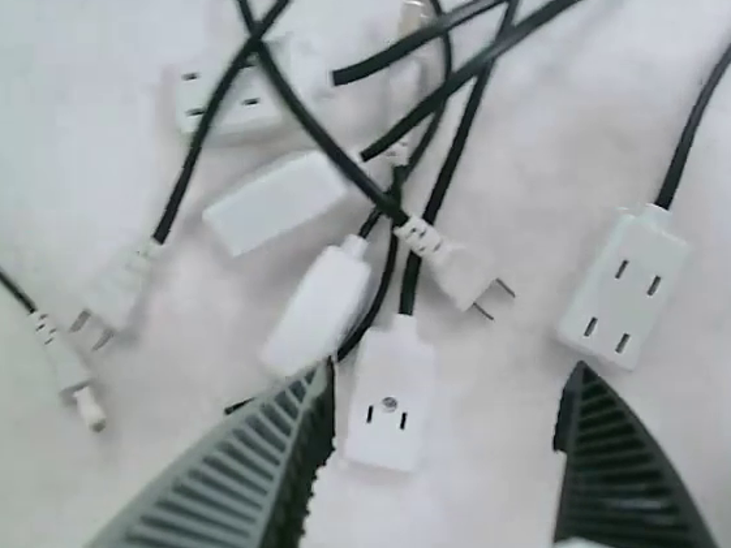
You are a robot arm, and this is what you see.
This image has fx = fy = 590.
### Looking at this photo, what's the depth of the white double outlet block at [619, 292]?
7.7 in

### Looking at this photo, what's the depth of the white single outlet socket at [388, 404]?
7.8 in

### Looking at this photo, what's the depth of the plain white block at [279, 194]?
7.1 in

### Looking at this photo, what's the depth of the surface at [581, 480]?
3.5 in

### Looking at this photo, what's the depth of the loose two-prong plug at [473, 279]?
7.7 in

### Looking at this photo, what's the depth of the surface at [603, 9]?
7.5 in

